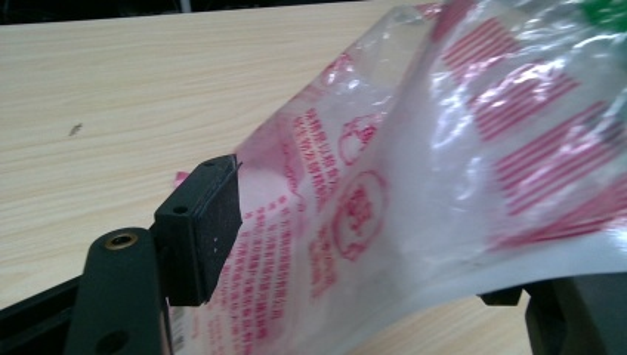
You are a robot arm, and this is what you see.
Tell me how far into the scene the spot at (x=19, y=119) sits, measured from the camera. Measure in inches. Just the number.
9.9
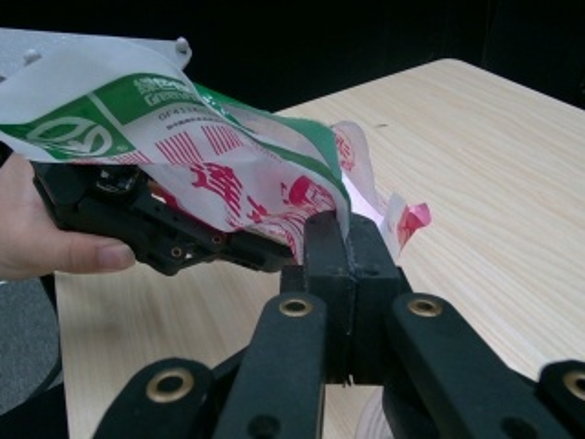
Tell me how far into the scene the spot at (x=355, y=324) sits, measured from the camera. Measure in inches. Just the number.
3.2
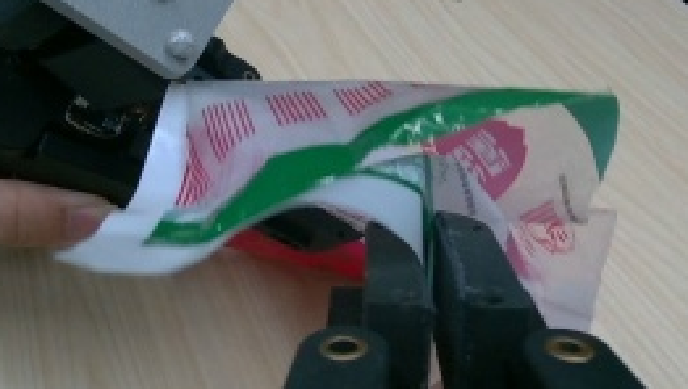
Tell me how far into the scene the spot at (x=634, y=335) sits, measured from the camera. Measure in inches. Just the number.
10.5
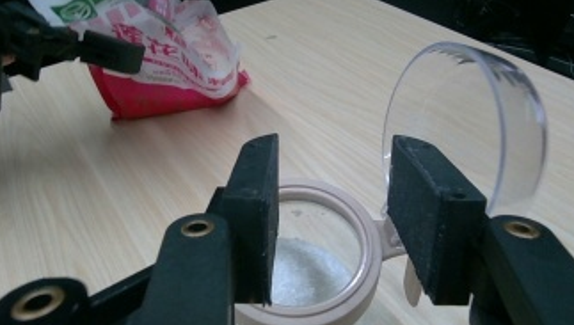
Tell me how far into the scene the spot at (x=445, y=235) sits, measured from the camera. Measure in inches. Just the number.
2.9
